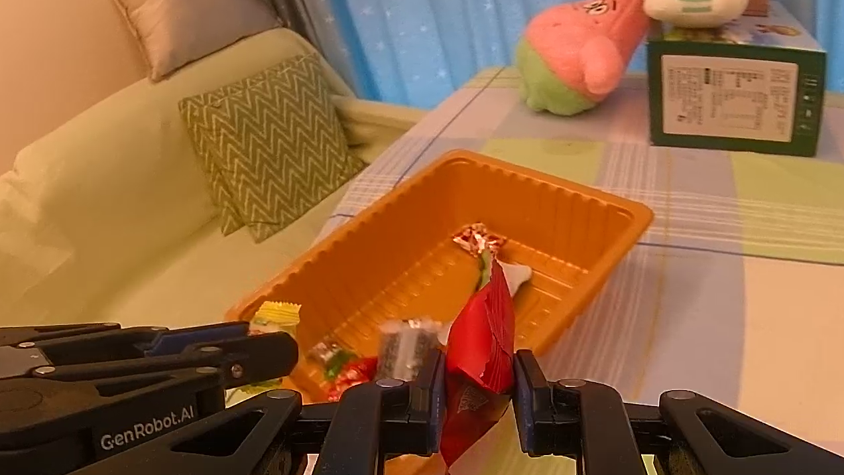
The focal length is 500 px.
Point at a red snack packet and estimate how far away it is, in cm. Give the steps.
Position in the image: (484, 327)
Opposite edges: (446, 364), (512, 369)
Size in the image = √((512 − 446)² + (369 − 364)²) = 66 px
Actual size ≈ 1.7 cm
Depth = focal length × actual size / size in the image = 500 × 1.7 / 66 = 12.9 cm
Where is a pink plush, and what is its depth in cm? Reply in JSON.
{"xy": [577, 45], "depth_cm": 57.0}
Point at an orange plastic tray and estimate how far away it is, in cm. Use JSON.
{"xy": [392, 264], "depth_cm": 43.8}
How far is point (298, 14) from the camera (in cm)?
140.2
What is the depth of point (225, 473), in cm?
5.9
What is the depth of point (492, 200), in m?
0.46
